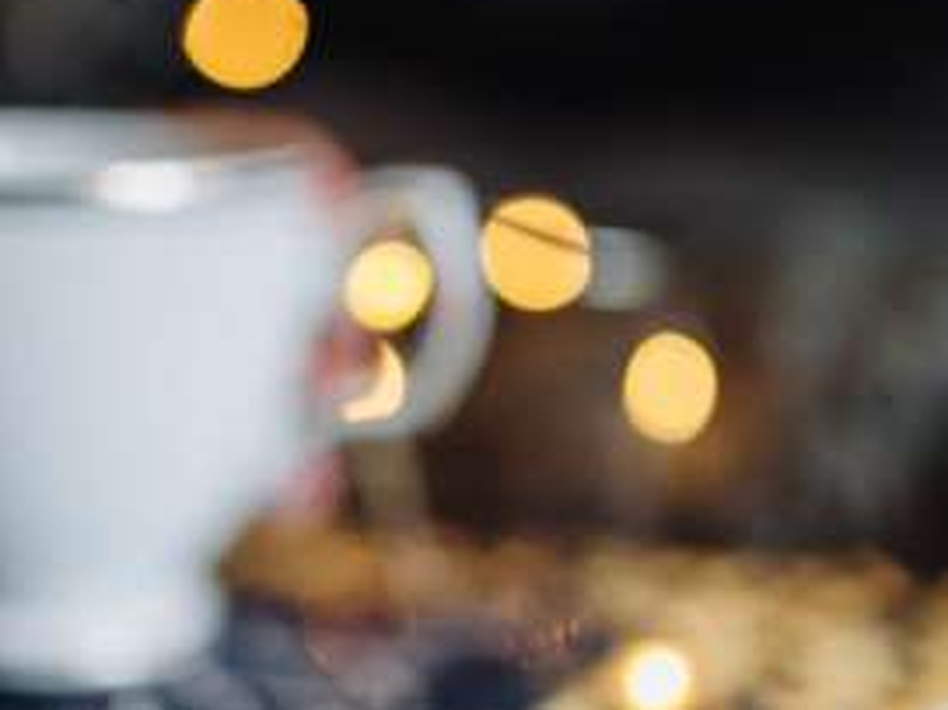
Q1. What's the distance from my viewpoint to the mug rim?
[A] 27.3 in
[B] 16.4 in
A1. B

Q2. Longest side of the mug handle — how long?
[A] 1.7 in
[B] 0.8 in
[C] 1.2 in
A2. A

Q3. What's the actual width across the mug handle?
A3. 1.0 in.

